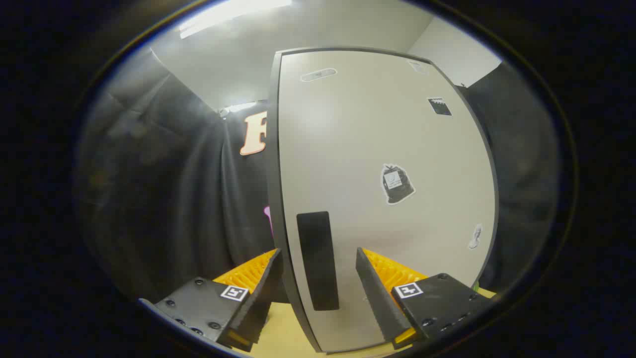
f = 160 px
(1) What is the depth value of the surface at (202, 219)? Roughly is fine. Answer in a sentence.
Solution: The surface at (202, 219) appears at a camera distance of 58 cm.
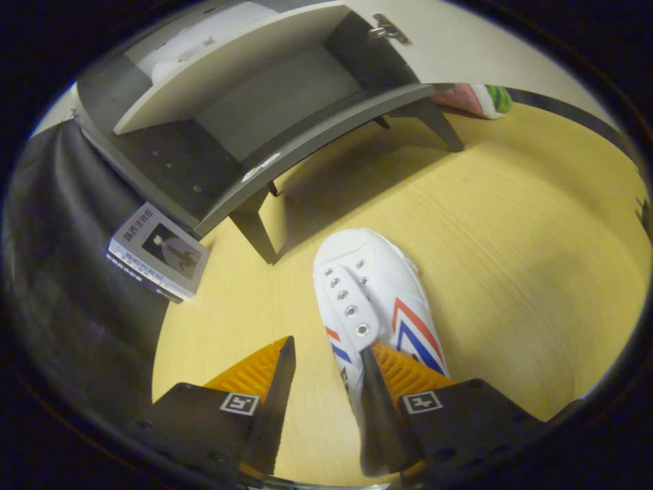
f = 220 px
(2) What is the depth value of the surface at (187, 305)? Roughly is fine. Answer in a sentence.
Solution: The surface at (187, 305) appears at a camera distance of 43 cm.
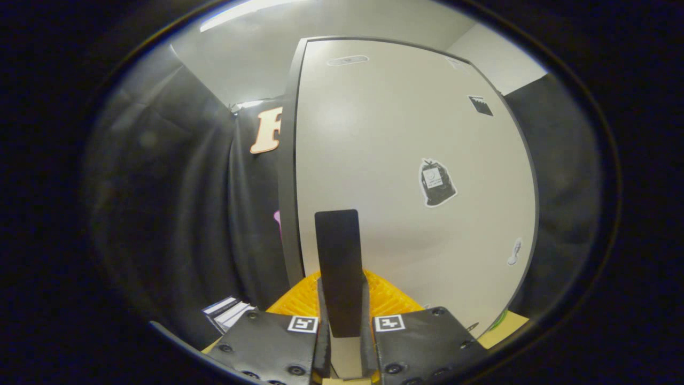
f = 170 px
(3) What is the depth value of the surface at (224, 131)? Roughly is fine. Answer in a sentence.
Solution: The surface at (224, 131) appears at a camera distance of 68 cm.
